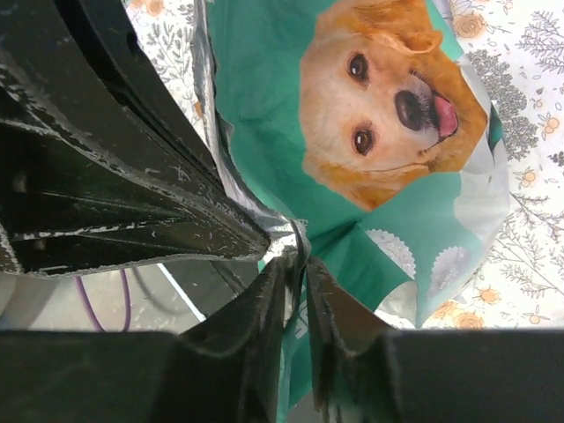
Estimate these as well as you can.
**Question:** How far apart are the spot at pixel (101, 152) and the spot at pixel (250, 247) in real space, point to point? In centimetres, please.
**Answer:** Roughly 6.5 centimetres.

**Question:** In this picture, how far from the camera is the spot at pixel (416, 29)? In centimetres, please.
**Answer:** It's about 19.1 centimetres away.

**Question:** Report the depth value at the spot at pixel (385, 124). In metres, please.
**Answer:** About 0.188 metres.

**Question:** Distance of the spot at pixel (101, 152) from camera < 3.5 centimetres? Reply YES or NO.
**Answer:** NO

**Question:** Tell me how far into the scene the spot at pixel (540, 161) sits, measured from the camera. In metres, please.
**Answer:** Maybe 0.389 metres.

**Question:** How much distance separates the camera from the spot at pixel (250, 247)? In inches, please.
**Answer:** Roughly 5.4 inches.

